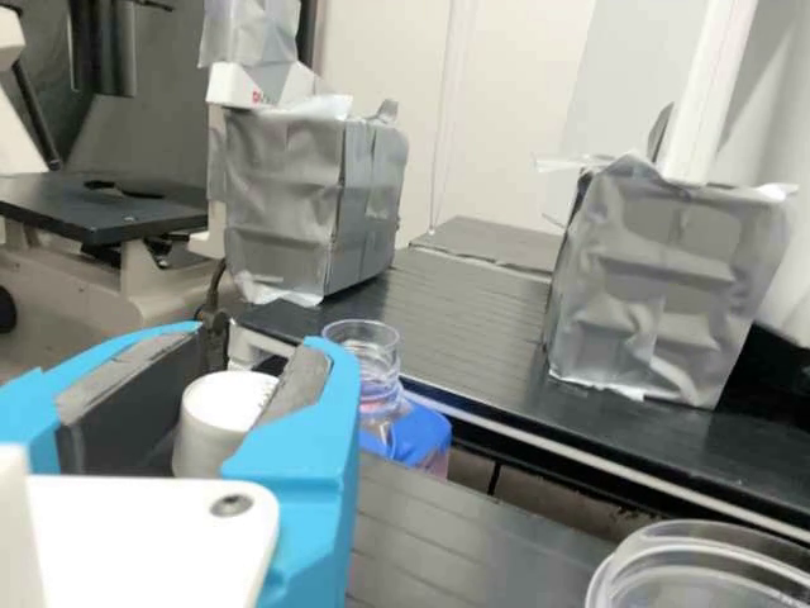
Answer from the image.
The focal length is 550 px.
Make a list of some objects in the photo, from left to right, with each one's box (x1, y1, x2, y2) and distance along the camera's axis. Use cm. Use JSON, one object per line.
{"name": "gray wrapped box", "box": [209, 103, 408, 303], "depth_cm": 35.2}
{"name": "gray wrapped box", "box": [544, 156, 788, 408], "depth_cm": 28.5}
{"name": "clear plastic container", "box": [586, 521, 810, 608], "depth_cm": 16.3}

